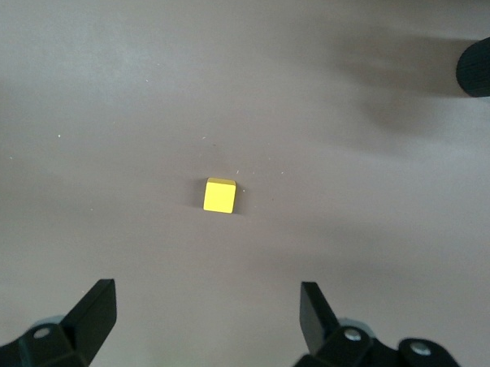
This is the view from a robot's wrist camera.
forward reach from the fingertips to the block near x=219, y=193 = 0.372 m
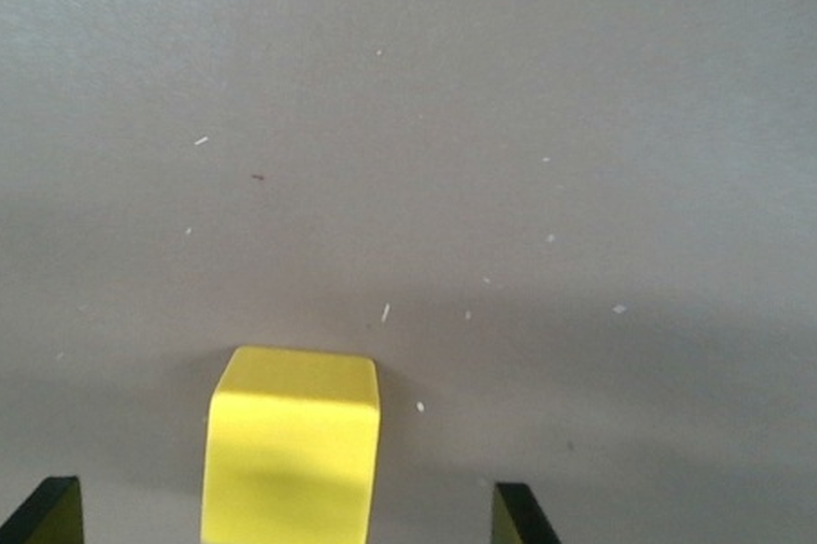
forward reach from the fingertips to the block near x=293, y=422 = 0.040 m
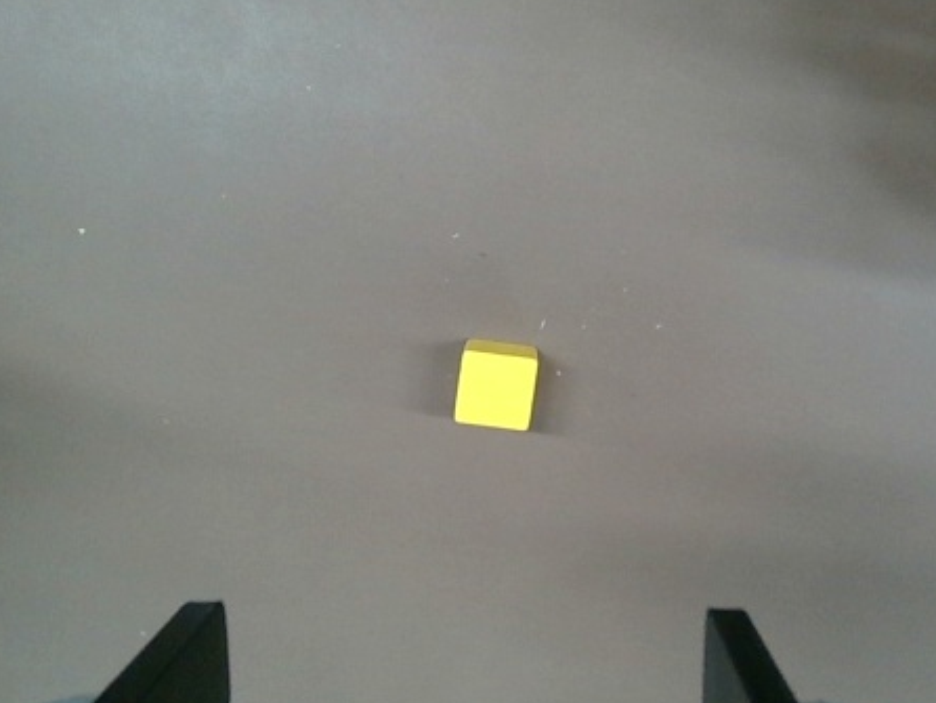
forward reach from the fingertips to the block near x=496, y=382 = 0.372 m
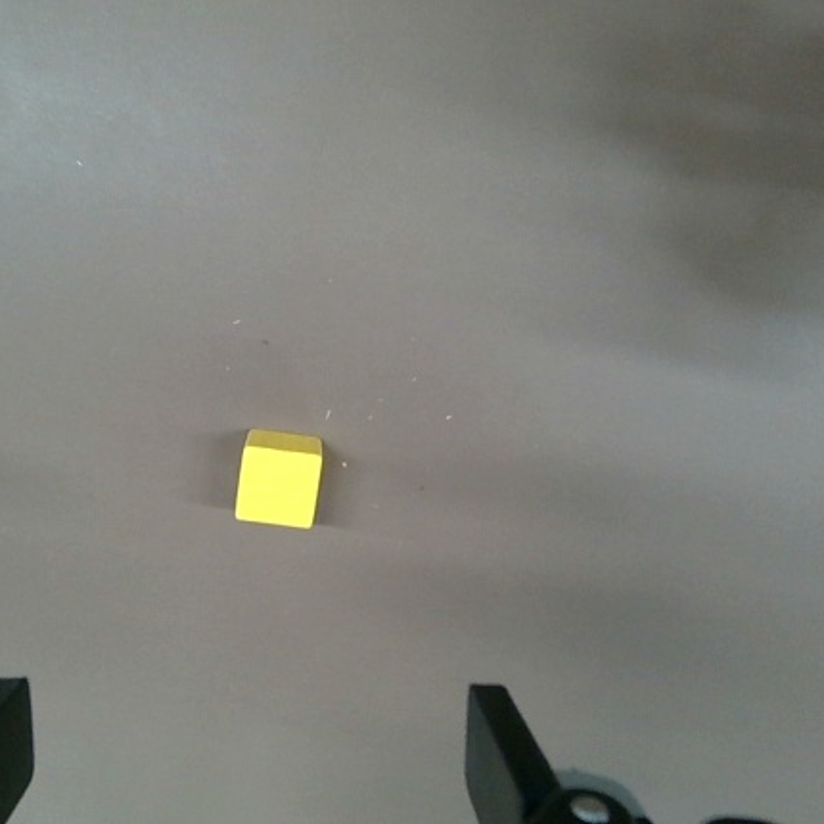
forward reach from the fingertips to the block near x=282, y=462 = 0.305 m
